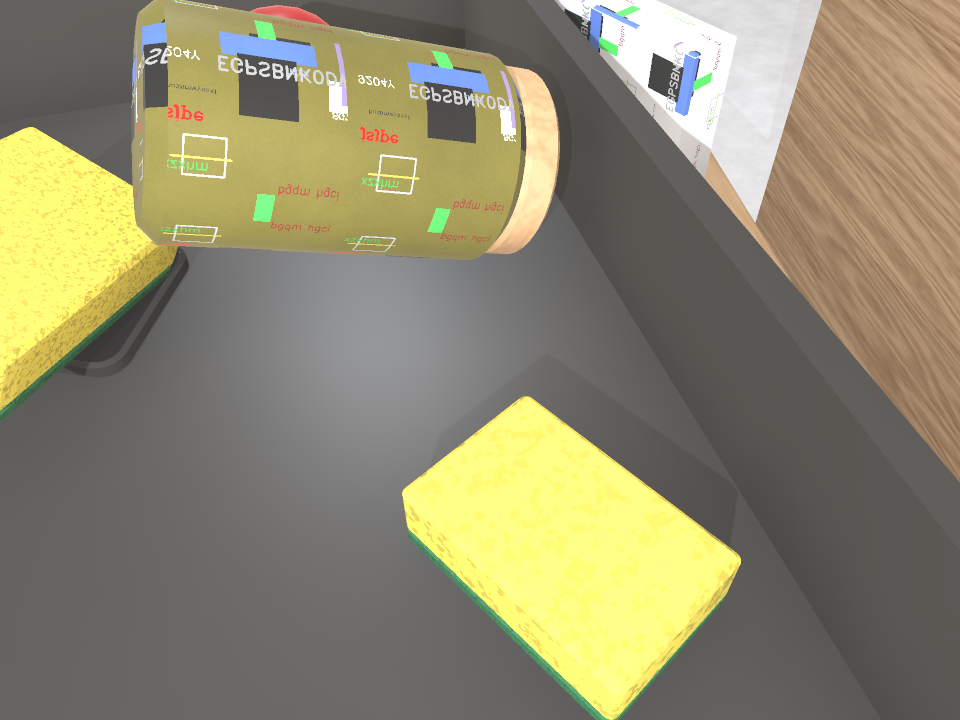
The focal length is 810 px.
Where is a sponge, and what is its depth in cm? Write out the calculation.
Pixel: (569, 554)
Edge pixels: (465, 442), (680, 650)
Apparent span = √((680 - 465)² + (650 - 442)²) = 299 px
True span ≈ 8.7 cm
Distance = focal length × true span / apparent span = 810 × 8.7 / 299 = 23.6 cm
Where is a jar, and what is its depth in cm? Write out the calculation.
Pixel: (332, 139)
Edge pixels: (339, 253), (350, 29)
Apparent span = √((350 - 339)² + (253 - 29)²) = 224 px
True span ≈ 7.9 cm
Distance = focal length × true span / apparent span = 810 × 7.9 / 224 = 28.6 cm
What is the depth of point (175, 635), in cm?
24.5
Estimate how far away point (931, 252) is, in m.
0.794
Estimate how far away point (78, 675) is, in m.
0.237
